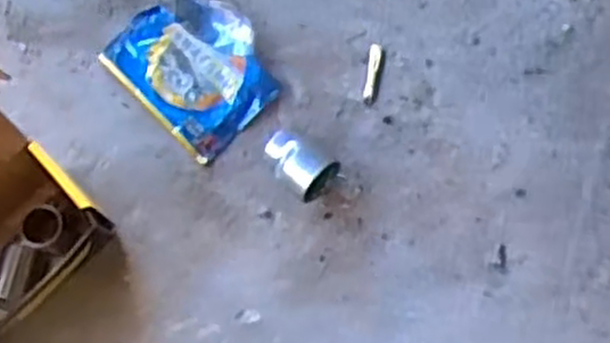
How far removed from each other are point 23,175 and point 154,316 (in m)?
0.133

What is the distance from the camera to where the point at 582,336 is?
1.890 feet

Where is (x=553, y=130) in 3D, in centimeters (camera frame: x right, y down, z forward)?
(18.1, -3.0, 61.4)

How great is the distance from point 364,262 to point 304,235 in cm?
4.7

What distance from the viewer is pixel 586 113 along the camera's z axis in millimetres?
616

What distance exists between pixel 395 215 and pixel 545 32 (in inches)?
7.23

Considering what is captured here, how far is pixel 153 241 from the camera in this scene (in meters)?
0.592

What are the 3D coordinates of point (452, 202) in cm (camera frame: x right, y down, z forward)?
(10.5, 2.2, 60.0)

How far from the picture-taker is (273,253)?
1.933 feet

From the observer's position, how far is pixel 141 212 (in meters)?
0.599

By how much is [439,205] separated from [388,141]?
0.194 ft

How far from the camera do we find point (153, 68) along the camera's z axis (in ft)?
2.027

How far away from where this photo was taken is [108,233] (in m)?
0.582

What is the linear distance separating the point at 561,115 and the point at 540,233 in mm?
91

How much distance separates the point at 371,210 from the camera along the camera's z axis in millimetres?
598

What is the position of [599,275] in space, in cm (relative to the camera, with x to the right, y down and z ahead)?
(20.2, 7.1, 58.4)

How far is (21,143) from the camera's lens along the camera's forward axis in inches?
21.72

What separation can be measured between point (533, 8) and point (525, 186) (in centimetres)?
14.1
